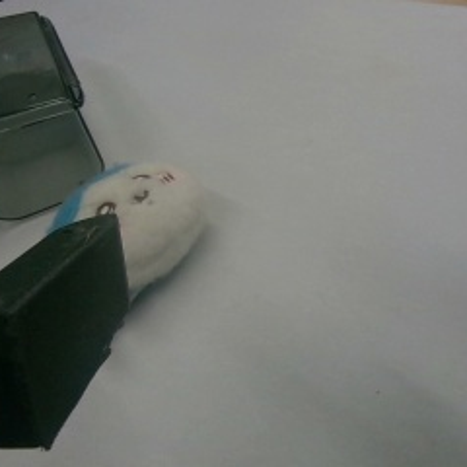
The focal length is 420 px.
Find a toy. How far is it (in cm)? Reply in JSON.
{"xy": [154, 220], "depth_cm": 15.7}
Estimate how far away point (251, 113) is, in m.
0.26
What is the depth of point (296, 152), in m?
0.23
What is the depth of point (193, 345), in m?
0.15
